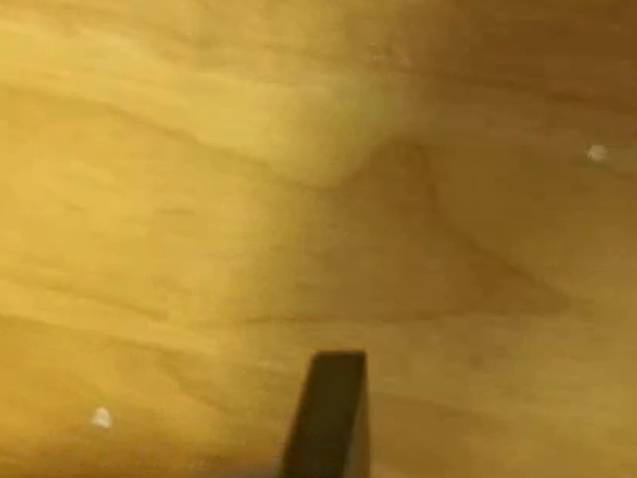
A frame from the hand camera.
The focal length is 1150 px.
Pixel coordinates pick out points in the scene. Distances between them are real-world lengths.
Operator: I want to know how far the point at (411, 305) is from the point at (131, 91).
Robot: That's roughly 3.6 inches.
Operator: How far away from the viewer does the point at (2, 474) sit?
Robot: The point at (2, 474) sits about 13.4 inches away.
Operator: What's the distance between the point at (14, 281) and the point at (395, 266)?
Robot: Around 4.1 inches, point to point.
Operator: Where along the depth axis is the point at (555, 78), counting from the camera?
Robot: 11.3 inches, roughly.
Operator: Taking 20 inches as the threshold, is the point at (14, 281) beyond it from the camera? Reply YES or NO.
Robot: NO
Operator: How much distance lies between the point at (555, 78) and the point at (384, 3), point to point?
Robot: roughly 1.8 inches
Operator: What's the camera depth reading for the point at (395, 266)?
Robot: Looks like 12.0 inches.
